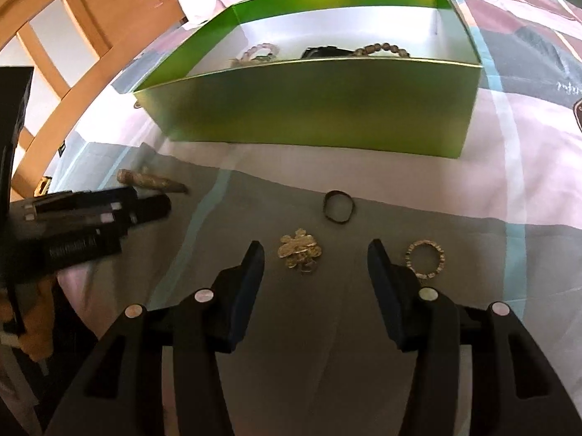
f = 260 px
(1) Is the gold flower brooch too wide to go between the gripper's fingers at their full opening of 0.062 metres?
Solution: No
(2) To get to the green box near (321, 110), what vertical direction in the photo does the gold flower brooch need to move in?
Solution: Up
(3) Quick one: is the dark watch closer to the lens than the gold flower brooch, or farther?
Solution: Farther
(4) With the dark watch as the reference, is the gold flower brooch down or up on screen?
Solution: Down
